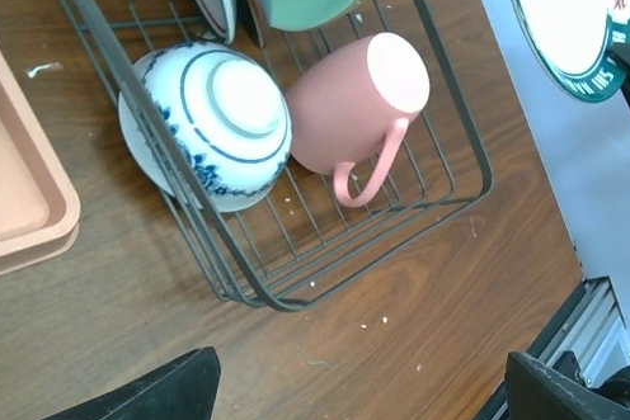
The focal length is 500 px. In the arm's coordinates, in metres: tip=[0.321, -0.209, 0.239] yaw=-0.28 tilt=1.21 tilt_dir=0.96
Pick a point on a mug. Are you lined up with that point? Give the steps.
Mug: at (353, 100)
Going straight down, the gripper lands at: (134, 377)
Error right in the picture ≈ 0.090 m
Error up in the picture ≈ 0.188 m
Picture right, in the arm's axes = (cos(yaw), sin(yaw)) = (cos(-0.28), sin(-0.28)) = (0.961, -0.276)
Picture up, in the arm's axes = (-sin(yaw), cos(yaw)) = (0.276, 0.961)
Move = error right × picture right + error up × picture up = 0.090 × (0.961, -0.276) + 0.188 × (0.276, 0.961) = (0.138, 0.156) m
New position = tip + move = (0.321, -0.209) + (0.138, 0.156) = (0.459, -0.053) m
Length of the move = √(0.138² + 0.156²) = 0.208 m
Lined up (within 0.02 m)? 0.208 ≥ 0.02, so no
